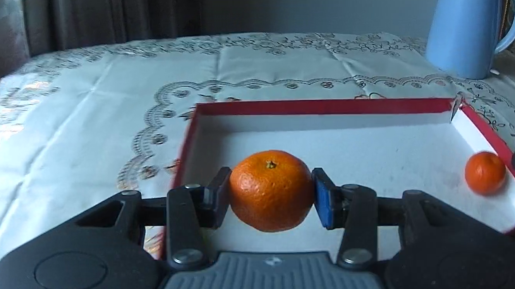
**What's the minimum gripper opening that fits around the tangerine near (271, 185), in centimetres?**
About 3.8 cm across.

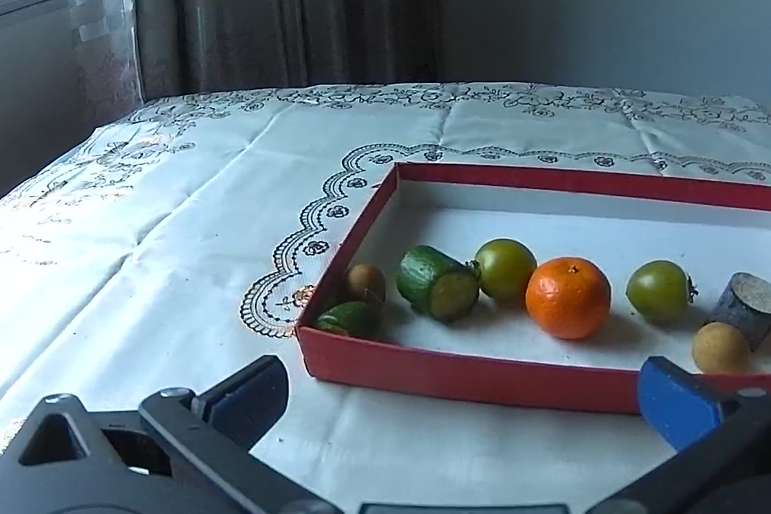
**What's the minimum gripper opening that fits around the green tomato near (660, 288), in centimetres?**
About 3.4 cm across.

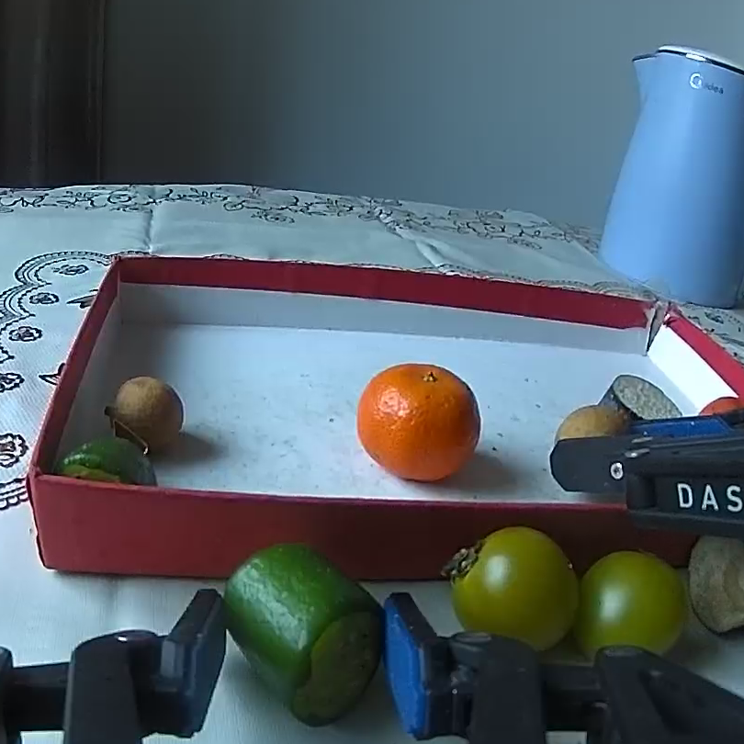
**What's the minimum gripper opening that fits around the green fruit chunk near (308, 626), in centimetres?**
About 4.0 cm across.

